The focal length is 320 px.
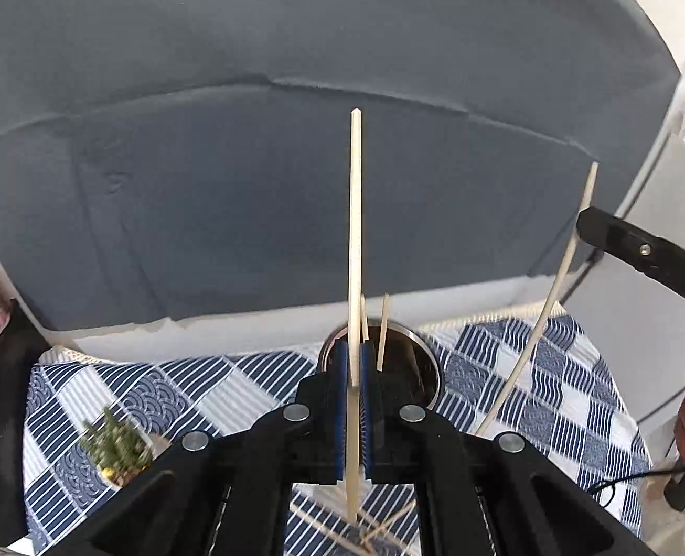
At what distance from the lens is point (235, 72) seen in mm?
211

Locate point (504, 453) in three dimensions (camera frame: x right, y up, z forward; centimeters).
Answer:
(3.8, -4.1, 6.0)

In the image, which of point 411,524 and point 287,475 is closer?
point 287,475

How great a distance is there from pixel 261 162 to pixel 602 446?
2.193ft

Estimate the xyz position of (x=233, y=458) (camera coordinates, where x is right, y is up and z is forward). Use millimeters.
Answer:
(-27, -44, 68)

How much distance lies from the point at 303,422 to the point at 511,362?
1.615 feet

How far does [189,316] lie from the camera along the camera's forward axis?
41.0cm

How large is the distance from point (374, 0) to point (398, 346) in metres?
0.306

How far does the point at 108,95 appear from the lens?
182 mm

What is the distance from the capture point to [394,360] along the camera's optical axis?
292 millimetres

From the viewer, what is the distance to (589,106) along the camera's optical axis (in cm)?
31.7

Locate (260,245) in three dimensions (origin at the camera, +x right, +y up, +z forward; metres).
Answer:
(-0.092, 0.037, 0.357)

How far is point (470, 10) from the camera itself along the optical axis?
0.207 metres

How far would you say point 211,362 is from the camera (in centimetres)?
38.1

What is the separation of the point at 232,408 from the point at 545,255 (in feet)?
2.083

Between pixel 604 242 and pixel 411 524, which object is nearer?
pixel 604 242

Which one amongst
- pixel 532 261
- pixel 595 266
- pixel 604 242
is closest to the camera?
pixel 604 242

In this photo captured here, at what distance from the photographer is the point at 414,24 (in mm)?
214

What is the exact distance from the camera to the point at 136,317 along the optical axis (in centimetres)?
38.0

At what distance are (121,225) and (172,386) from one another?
201 mm

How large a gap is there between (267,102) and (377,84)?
99 millimetres

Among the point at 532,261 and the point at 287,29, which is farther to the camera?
the point at 532,261

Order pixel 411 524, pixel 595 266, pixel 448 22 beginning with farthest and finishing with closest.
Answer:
1. pixel 595 266
2. pixel 411 524
3. pixel 448 22
